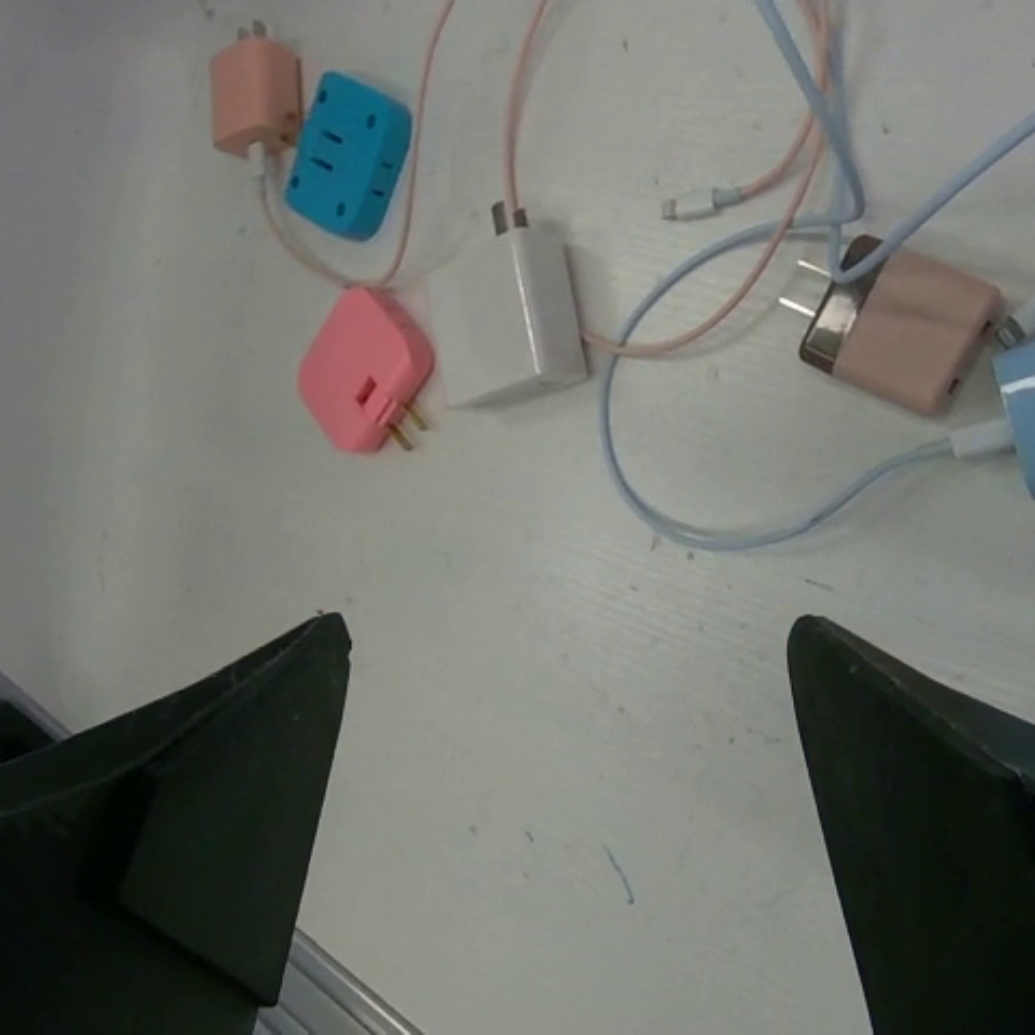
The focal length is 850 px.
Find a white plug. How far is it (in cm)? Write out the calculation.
Position in the image: (503, 311)
Edge pixels: (432, 317), (572, 289)
Size in pixels = sqrt((572 - 432)^2 + (317 - 289)^2) = 143 px
Physical size ≈ 5.6 cm
Distance from the camera = focal length * physical size / size in pixels = 850 * 5.6 / 143 = 33.3 cm
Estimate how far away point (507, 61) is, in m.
0.340
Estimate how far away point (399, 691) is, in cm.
39.6
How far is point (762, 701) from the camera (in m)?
0.298
